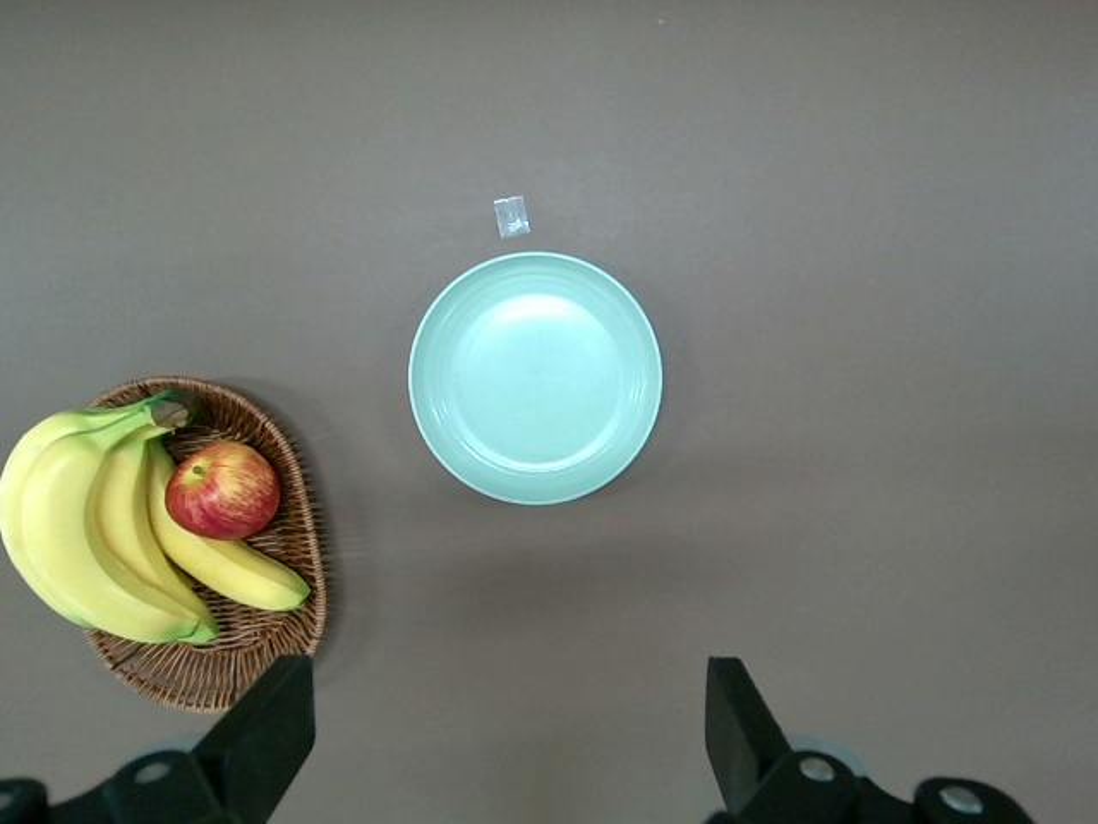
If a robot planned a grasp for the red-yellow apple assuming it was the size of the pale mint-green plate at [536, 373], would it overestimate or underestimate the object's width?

overestimate

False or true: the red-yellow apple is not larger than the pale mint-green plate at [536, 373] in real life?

true

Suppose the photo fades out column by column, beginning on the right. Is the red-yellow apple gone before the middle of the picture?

no

